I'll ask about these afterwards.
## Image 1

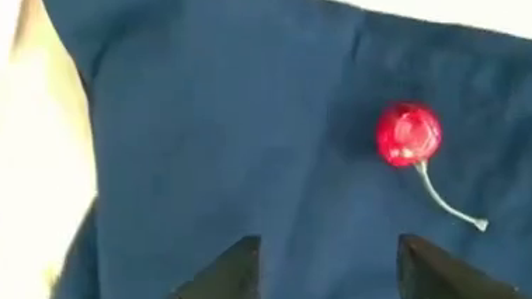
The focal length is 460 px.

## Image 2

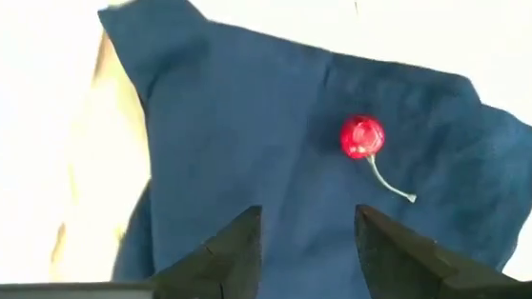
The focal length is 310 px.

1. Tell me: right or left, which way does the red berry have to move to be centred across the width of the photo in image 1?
Left.
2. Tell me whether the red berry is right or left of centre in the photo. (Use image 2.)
Right.
